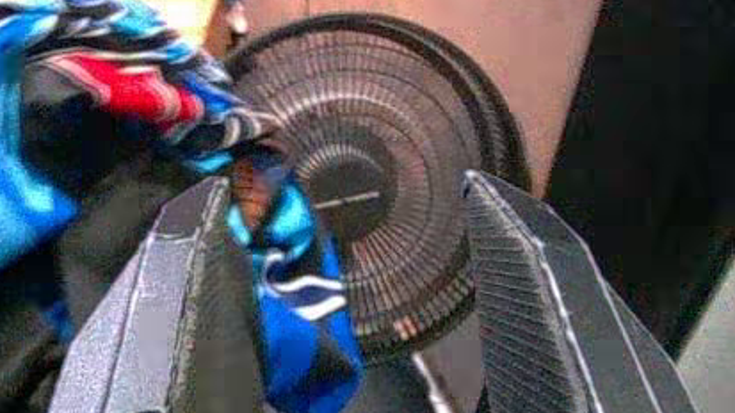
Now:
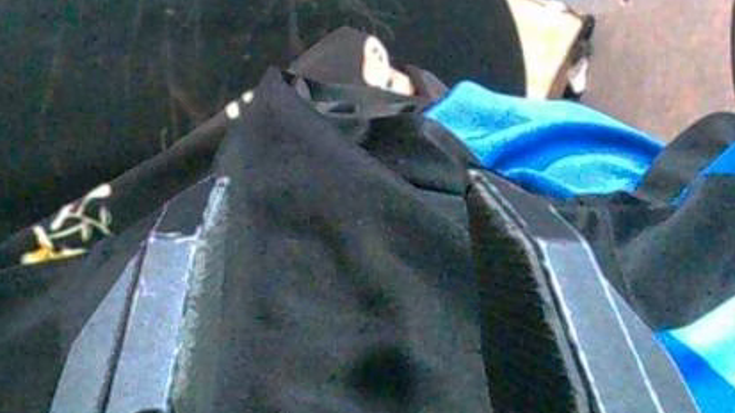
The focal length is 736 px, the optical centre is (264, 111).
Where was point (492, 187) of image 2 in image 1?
on the gripper
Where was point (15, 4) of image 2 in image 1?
out of view
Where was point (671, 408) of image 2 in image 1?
on the gripper
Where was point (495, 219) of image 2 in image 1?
on the gripper
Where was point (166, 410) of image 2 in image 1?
on the gripper
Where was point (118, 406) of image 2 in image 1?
on the gripper
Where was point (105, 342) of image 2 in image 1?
on the gripper
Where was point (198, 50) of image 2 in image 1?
out of view
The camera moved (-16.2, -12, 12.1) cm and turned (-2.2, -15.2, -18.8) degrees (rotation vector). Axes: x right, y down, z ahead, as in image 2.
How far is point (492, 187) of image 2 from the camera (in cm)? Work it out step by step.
Same point in image 1: it moves with the camera, so can't triangulate
Depth by eye ≈ 10.0 cm
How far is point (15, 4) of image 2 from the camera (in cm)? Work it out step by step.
Same point in image 1: out of view, so can't triangulate
Depth by eye ≈ 36.0 cm
